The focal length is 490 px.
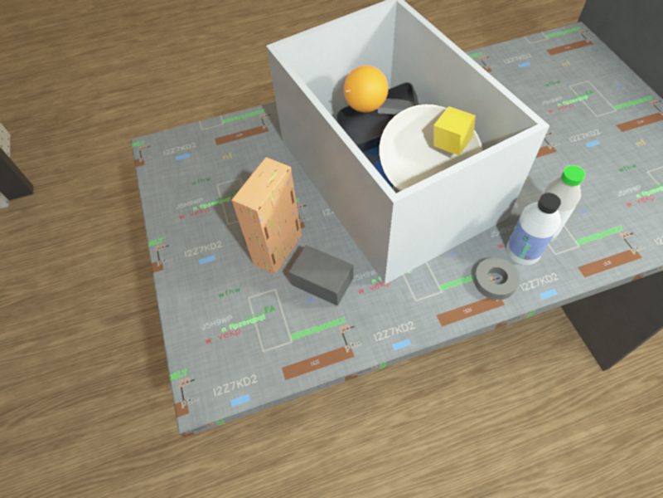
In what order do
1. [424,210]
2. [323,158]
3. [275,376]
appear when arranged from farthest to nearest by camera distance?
[323,158]
[275,376]
[424,210]

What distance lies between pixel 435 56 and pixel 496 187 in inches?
10.20

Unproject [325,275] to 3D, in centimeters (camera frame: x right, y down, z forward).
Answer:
(-1.0, 4.1, 77.9)

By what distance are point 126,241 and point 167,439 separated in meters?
0.749

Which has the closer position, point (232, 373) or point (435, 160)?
point (232, 373)

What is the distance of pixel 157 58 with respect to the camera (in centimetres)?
239.5

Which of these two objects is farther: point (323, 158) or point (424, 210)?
point (323, 158)

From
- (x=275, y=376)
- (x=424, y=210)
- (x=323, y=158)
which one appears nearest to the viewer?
(x=424, y=210)

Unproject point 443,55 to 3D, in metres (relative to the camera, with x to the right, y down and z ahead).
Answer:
(0.186, -0.320, 0.819)

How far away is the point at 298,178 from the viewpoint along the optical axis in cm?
94.7

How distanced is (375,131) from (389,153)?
0.372 feet

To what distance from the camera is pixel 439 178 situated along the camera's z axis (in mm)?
650

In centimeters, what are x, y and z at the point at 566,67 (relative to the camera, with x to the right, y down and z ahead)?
(51.6, -39.8, 108.6)

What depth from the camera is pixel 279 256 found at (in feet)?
2.694

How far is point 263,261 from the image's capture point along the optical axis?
0.811 metres

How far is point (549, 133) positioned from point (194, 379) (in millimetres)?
805

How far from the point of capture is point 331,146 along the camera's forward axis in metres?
0.751

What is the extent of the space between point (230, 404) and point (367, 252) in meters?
0.320

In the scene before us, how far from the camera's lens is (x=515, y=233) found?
2.609 feet

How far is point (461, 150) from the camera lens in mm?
782

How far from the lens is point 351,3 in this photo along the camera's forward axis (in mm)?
2573

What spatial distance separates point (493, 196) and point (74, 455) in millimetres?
1375
